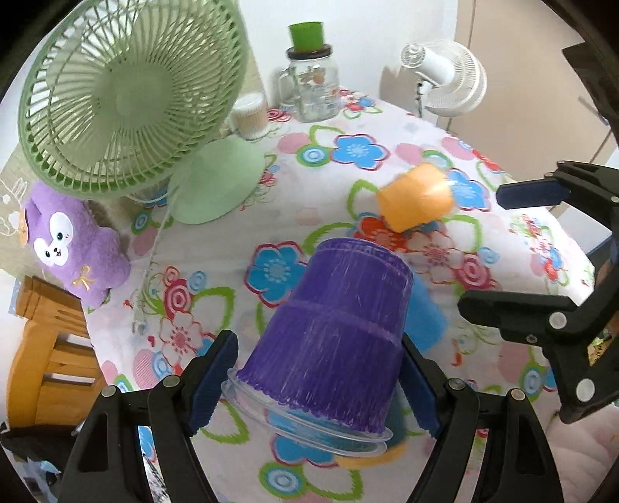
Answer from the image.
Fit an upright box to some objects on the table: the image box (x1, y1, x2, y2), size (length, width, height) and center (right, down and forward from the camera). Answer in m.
- orange cup: [377, 163, 454, 232]; [0.076, 0.054, 0.065]; [0.116, -0.051, 0.244] m

